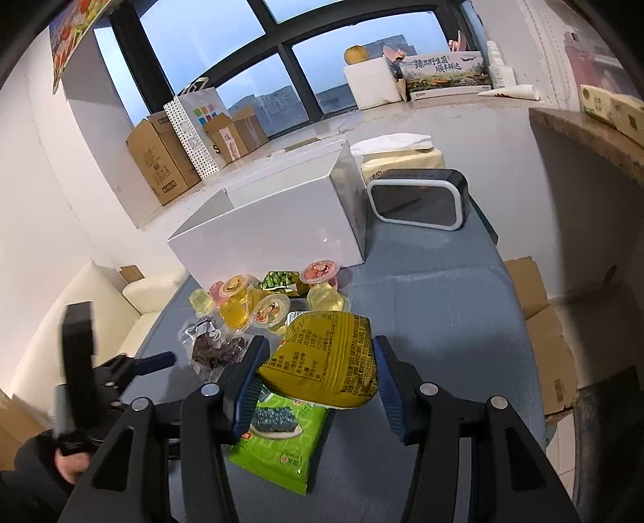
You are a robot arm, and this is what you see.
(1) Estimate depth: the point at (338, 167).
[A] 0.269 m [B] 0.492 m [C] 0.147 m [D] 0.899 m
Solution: A
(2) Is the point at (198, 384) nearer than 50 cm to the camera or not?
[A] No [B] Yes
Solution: B
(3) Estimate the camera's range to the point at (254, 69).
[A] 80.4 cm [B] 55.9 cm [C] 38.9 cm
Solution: A
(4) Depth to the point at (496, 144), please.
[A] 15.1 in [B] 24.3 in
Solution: A
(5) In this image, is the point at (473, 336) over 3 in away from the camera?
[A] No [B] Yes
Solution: B
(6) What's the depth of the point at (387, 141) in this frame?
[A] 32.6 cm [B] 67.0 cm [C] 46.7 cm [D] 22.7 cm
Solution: A
